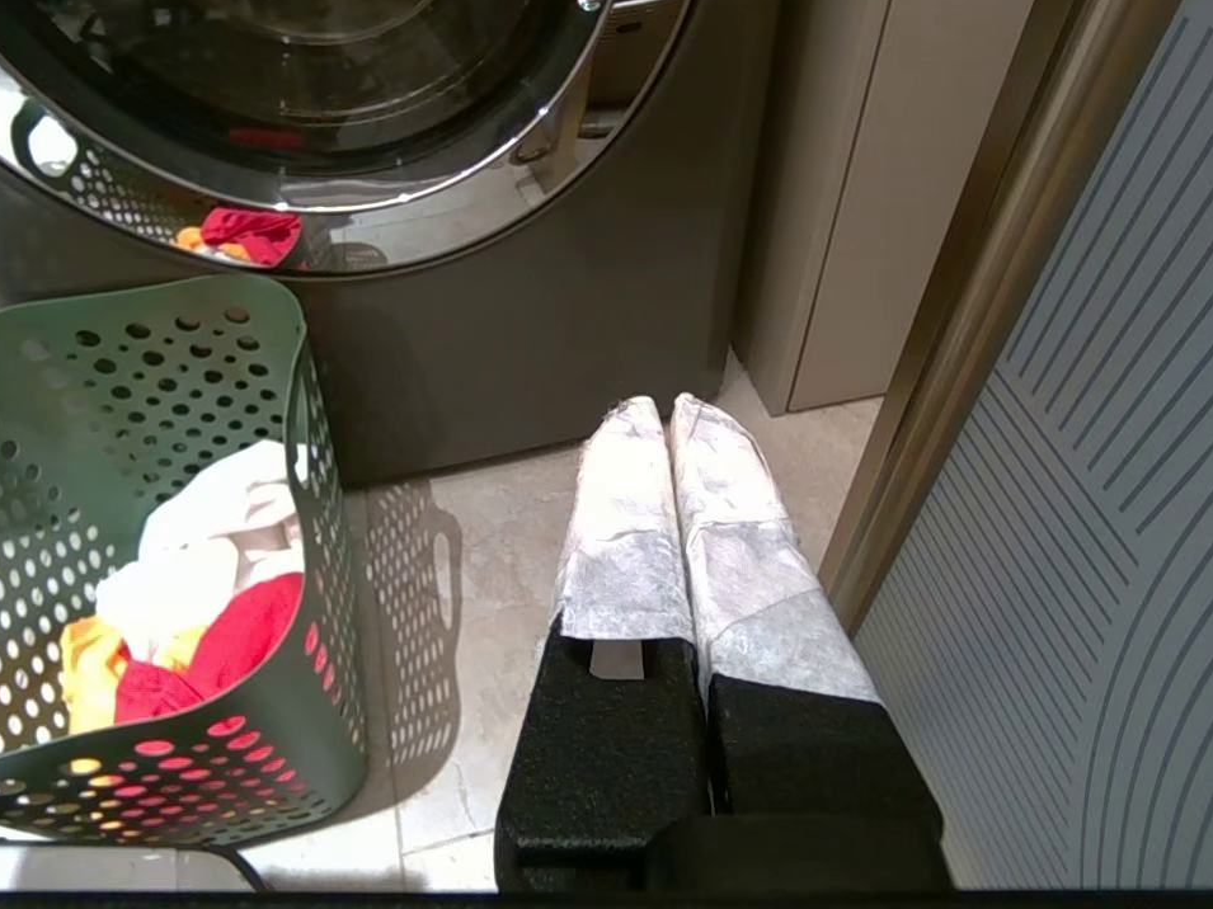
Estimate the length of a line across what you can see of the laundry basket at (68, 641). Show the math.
True size ≈ 38.9 cm
Edges: (49, 301), (80, 839)
Size in the image = √((80 − 49)² + (839 − 301)²) = 539 px
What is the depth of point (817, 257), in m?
0.753
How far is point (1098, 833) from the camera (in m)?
0.406
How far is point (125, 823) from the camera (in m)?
0.530
